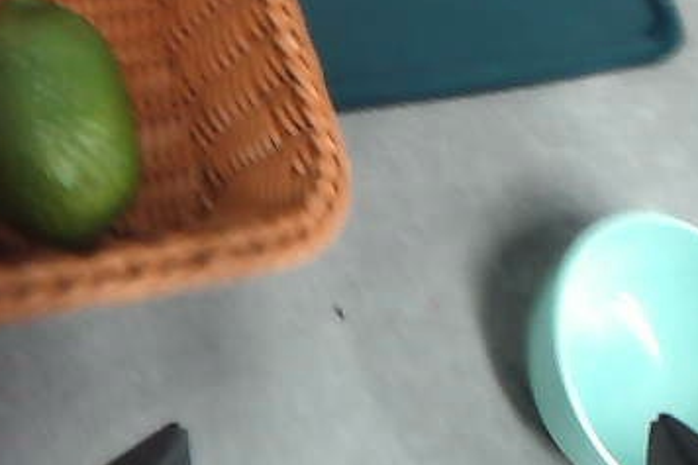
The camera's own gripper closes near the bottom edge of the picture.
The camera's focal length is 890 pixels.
Aligning with the brown woven wicker basket at x=240, y=51. Lateral correction? Vertical correction? Answer in a sentence. Answer: Aligning the claw with the brown woven wicker basket at x=240, y=51 in the gripper's own frame takes 0.069 metres to the left and 0.017 metres up.
would 0.51 metres of forward travel leave the gripper short of the brown woven wicker basket at x=240, y=51 Answer: no
